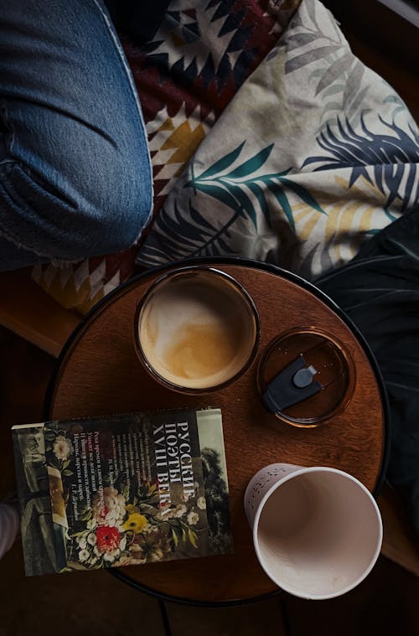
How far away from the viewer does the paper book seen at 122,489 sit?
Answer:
72.8 cm
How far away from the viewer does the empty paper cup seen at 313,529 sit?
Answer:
71.3 cm
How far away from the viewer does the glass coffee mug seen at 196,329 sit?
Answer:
71.3 cm
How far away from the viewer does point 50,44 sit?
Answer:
74.9 cm
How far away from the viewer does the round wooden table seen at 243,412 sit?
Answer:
75.1 cm
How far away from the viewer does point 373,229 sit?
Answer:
84.6 cm
